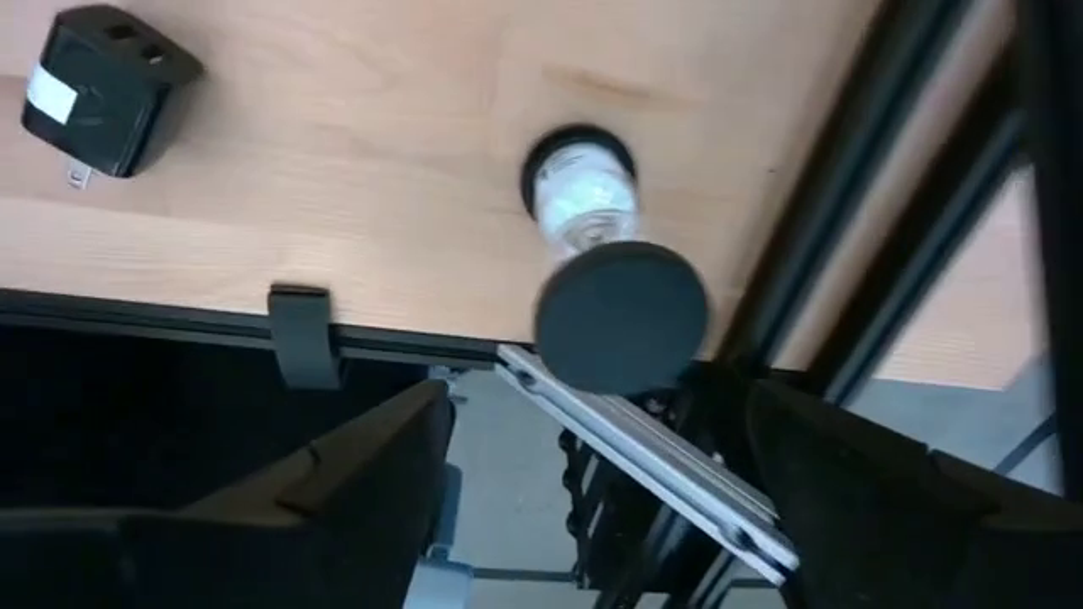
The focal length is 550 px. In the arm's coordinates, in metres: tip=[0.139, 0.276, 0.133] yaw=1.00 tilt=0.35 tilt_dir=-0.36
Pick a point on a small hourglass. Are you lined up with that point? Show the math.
Small hourglass: at (613, 305)
Going straight down, the gripper lands at: (575, 275)
Gap right in the image ≈ 0.011 m
Gap up in the image ≈ -0.010 m
Image right, in the arm's axes = (cos(yaw), sin(yaw)) = (cos(1.00), sin(1.00)) = (0.540, 0.841)
Image up, in the arm's axes = (-sin(yaw), cos(yaw)) = (-0.841, 0.540)
Move = gap right * image right + gap up * image up = 0.011 * (0.540, 0.841) + (-0.010) * (-0.841, 0.540) = (0.014, 0.004) m
Target = tip + move = (0.139, 0.276) + (0.014, 0.004) = (0.153, 0.280) m
Distance to move = sqrt(0.014^2 + 0.004^2) = 0.015 m
Lined up (within 0.02 m)? 0.015 < 0.02, so yes
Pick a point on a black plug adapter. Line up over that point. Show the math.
Black plug adapter: at (105, 92)
Going straight down, the gripper lands at: (575, 275)
Gap right in the image ≈ -0.139 m
Gap up in the image ≈ 0.027 m
Image right, in the arm's axes = (cos(yaw), sin(yaw)) = (cos(1.00), sin(1.00)) = (0.540, 0.841)
Image up, in the arm's axes = (-sin(yaw), cos(yaw)) = (-0.841, 0.540)
Move = gap right * image right + gap up * image up = -0.139 * (0.540, 0.841) + 0.027 * (-0.841, 0.540) = (-0.098, -0.102) m
Target = tip + move = (0.139, 0.276) + (-0.098, -0.102) = (0.041, 0.174) m
Distance to move = sqrt((-0.098)^2 + (-0.102)^2) = 0.141 m
Lined up already (within 0.02 m)? 0.141 >= 0.02, so no
